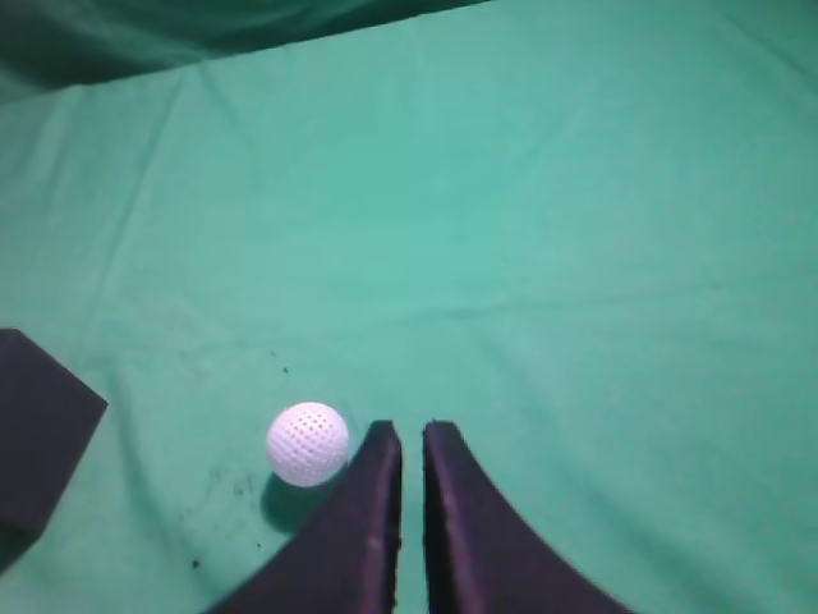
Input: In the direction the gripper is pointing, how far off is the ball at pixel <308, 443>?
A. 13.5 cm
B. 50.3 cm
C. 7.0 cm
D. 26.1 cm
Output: A. 13.5 cm
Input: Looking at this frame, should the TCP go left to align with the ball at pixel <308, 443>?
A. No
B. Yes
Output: B. Yes
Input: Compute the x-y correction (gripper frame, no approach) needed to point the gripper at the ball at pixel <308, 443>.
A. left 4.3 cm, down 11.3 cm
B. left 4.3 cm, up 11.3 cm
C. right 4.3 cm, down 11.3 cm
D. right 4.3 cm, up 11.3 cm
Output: A. left 4.3 cm, down 11.3 cm
